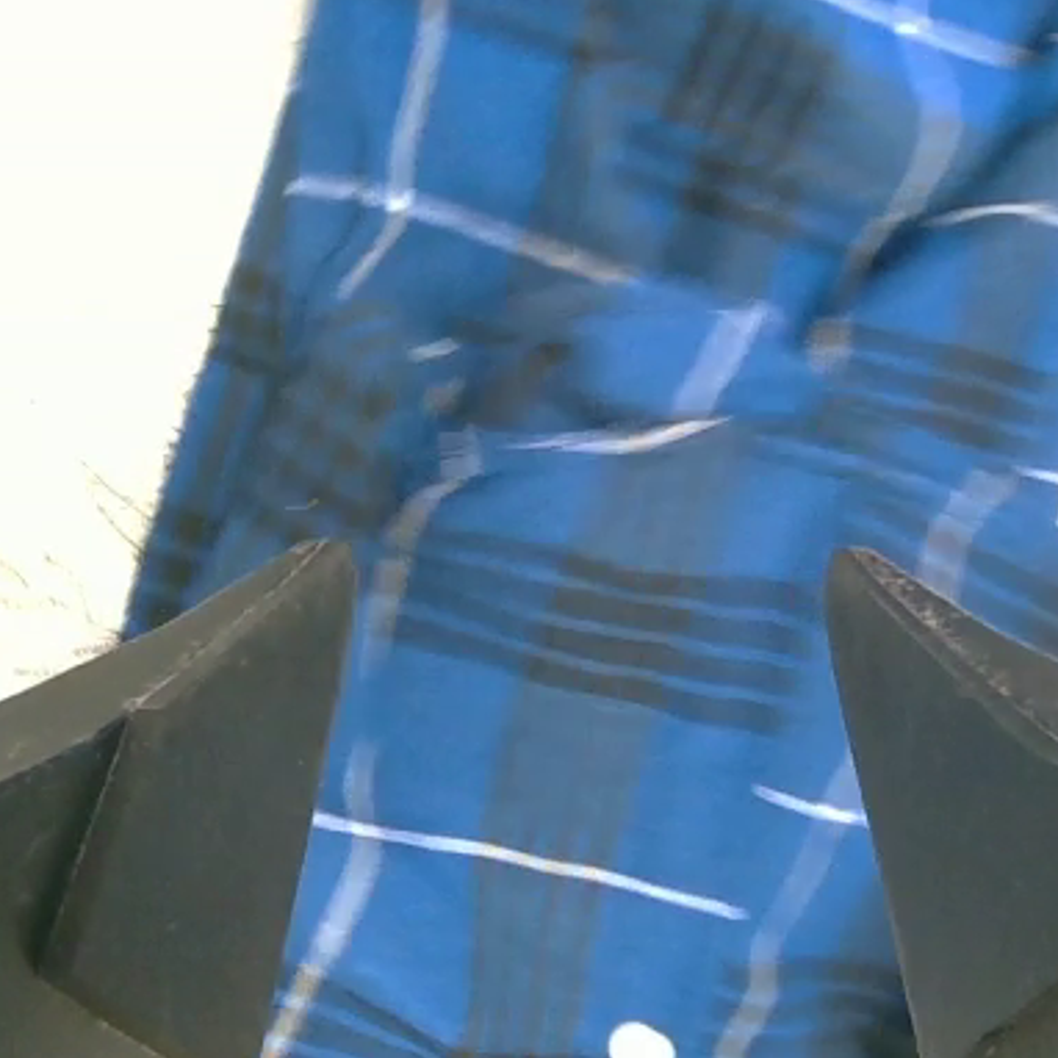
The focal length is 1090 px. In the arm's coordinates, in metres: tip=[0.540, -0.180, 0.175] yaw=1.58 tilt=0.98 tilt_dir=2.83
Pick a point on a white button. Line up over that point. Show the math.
White button: pixel (638, 1053)
Going straight down, the gripper lands at: (359, 527)
Offset right in the image ≈ 0.073 m
Offset up in the image ≈ -0.141 m
Image right, in the arm's axes = (cos(yaw), sin(yaw)) = (cos(1.58), sin(1.58)) = (-0.009, 1.000)
Image up, in the arm's axes = (-sin(yaw), cos(yaw)) = (-1.000, -0.009)
Move = offset right × image right + offset up × image up = 0.073 × (-0.009, 1.000) + (-0.141) × (-1.000, -0.009) = (0.140, 0.074) m
New position = tip + move = (0.540, -0.180) + (0.140, 0.074) = (0.680, -0.106) m
Length of the move = √(0.140² + 0.074²) = 0.158 m
Lined up before moving (within 0.02 m)? 0.158 ≥ 0.02, so no
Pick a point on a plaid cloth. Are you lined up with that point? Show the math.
Plaid cloth: pixel (688, 239)
Going straight down, the gripper lands at: (359, 527)
Offset right in the image ≈ 0.088 m
Offset up in the image ≈ 0.078 m
Image right, in the arm's axes = (cos(yaw), sin(yaw)) = (cos(1.58), sin(1.58)) = (-0.009, 1.000)
Image up, in the arm's axes = (-sin(yaw), cos(yaw)) = (-1.000, -0.009)
Move = offset right × image right + offset up × image up = 0.088 × (-0.009, 1.000) + 0.078 × (-1.000, -0.009) = (-0.079, 0.087) m
New position = tip + move = (0.540, -0.180) + (-0.079, 0.087) = (0.461, -0.093) m
Length of the move = √((-0.079)² + 0.087²) = 0.118 m
Lined up (within 0.02 m)? 0.118 ≥ 0.02, so no
